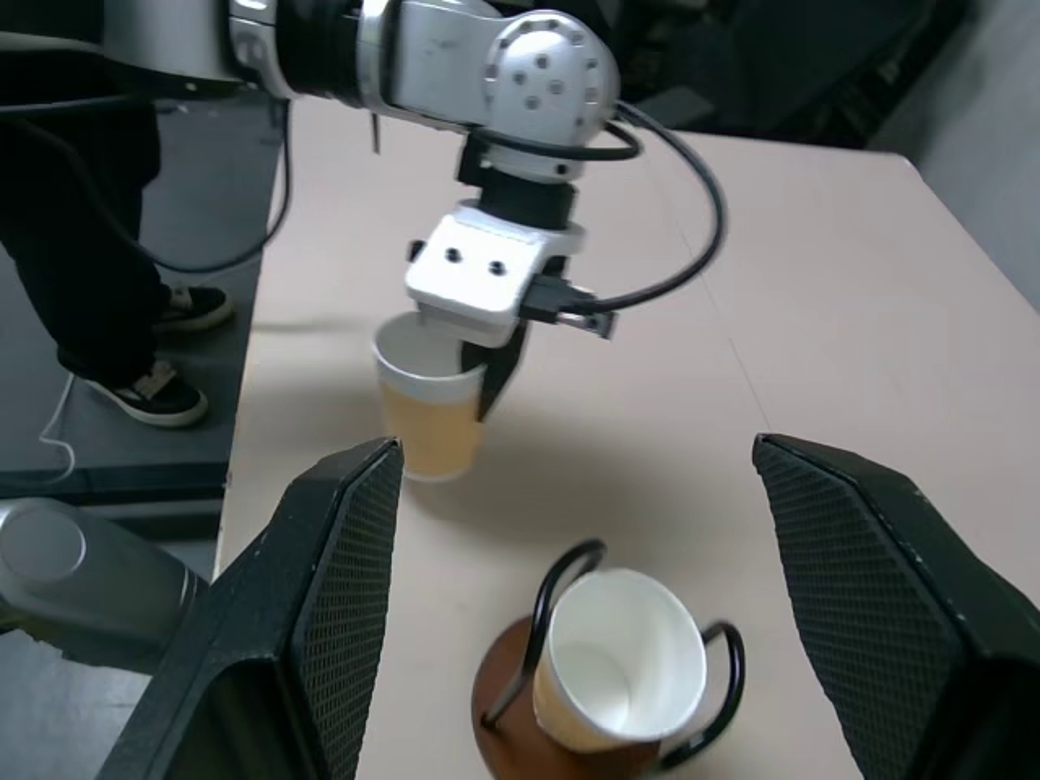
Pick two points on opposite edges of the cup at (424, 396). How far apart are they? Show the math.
Real span ≈ 5.4 cm
Opposite edges: (383, 403), (479, 388)
Span in pixels = √((479 − 383)² + (403 − 388)²) = 97 px
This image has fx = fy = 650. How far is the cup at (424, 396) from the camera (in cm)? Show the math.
Depth = focal length × real span / span in pixels = 650 × 5.4 / 97 = 36.2 cm
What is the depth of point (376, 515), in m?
0.087
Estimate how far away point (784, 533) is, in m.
0.096
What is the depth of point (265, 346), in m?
0.463
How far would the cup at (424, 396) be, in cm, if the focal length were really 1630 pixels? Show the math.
Depth = focal length × real span / span in pixels = 1630 × 5.4 / 97 = 90.7 cm
